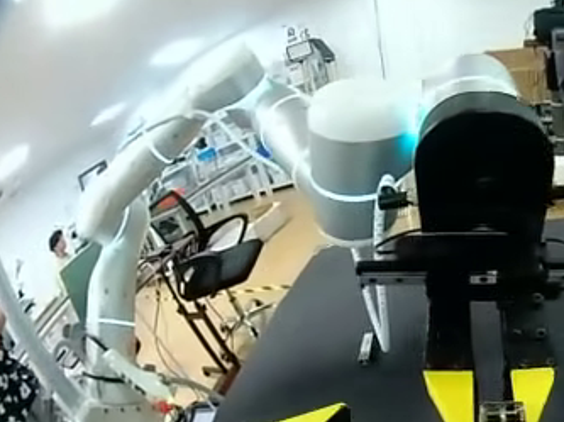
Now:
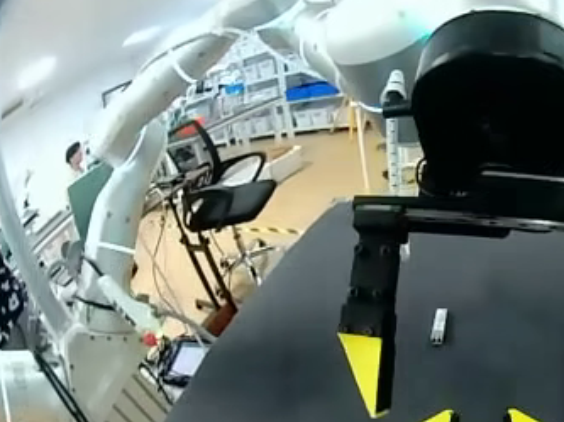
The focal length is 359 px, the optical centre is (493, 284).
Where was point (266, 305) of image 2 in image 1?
[270, 361]
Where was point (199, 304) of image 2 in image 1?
[206, 371]
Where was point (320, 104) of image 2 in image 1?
hidden
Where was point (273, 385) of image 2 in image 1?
out of view
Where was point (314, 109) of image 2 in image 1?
hidden
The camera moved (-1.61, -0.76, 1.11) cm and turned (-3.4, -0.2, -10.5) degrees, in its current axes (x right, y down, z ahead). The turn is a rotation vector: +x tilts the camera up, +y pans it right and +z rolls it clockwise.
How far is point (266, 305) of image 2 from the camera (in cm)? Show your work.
Match in image 1: (270, 361)
Lens distortion: too large to triangulate
Depth ~ 45.1 cm
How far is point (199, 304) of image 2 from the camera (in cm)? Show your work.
Match in image 1: (206, 371)
Lens distortion: too large to triangulate
Depth ~ 146.2 cm
